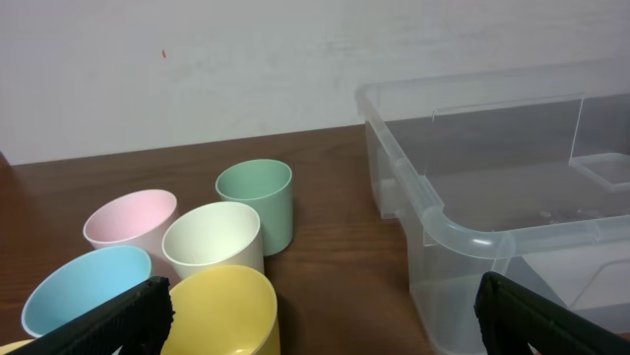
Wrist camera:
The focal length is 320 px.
- Please say distance from gripper finger tip until the yellow cup seen at (223,299). Answer in a sentence.
- Measured from the fingertips, the yellow cup seen at (223,299) is 155 millimeters away.
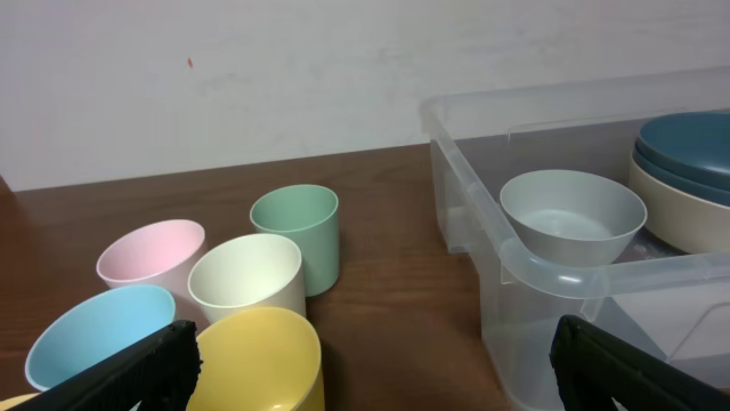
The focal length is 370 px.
- Please say distance from gripper finger tip until the bowl seen at (576,215). Answer in a sentence.
- Measured from the fingertips, the bowl seen at (576,215) is 343 millimeters away.
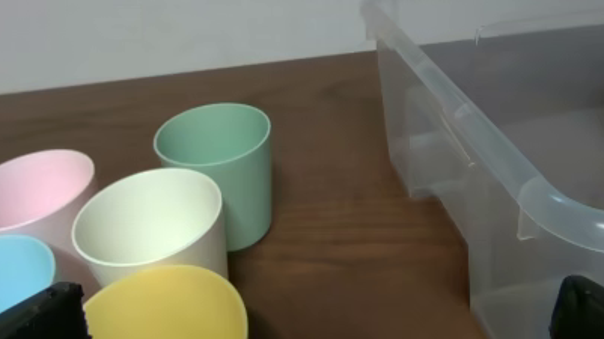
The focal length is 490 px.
- Please say distance from gripper finger tip until the yellow cup seen at (166,317). Answer in a sentence.
- Measured from the fingertips, the yellow cup seen at (166,317) is 156 millimeters away.
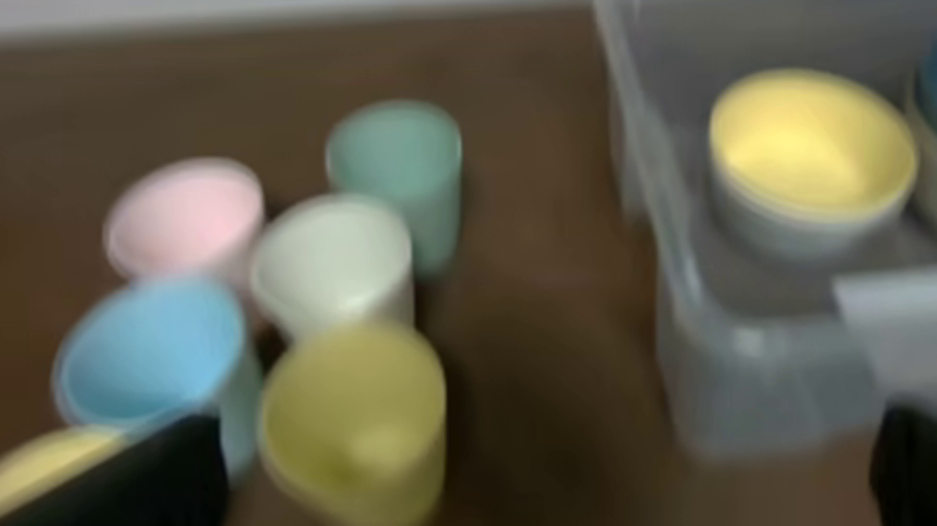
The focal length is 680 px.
- Please say distance from gripper finger tip until the pale yellow cup seen at (63,451). Answer in a sentence.
- Measured from the fingertips, the pale yellow cup seen at (63,451) is 264 millimeters away.
